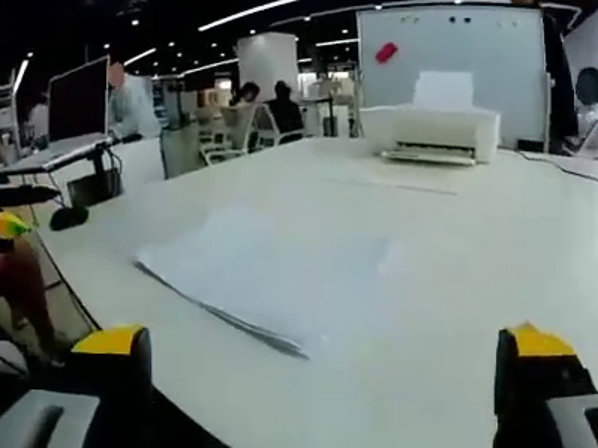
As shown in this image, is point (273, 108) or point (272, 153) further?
point (273, 108)

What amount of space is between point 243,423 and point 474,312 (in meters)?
0.218

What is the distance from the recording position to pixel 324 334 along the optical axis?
260mm

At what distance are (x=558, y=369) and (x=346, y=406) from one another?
155 mm

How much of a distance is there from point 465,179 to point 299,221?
409 mm

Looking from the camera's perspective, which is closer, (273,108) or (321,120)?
(273,108)

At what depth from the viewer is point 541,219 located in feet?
1.324

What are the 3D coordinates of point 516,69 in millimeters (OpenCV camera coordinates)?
(899, -622, 961)

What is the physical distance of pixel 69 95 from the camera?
0.735 meters

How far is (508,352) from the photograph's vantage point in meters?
0.082

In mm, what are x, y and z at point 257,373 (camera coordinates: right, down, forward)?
(-34, 116, 223)

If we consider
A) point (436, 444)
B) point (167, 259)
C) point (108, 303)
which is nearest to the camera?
point (436, 444)

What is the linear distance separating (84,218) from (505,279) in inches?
28.85

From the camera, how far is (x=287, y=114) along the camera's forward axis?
306.9 cm

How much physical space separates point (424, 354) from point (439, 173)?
0.583 meters

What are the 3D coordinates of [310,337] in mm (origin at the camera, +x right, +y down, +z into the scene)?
(9, 98, 258)

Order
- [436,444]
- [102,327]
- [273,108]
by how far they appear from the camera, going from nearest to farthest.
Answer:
[436,444]
[102,327]
[273,108]

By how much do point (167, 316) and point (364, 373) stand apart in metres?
0.197

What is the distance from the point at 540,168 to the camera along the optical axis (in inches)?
26.68

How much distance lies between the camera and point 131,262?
39.6 cm

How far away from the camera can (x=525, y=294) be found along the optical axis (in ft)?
0.846

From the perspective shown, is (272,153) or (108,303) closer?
(108,303)

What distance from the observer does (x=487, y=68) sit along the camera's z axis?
1031mm
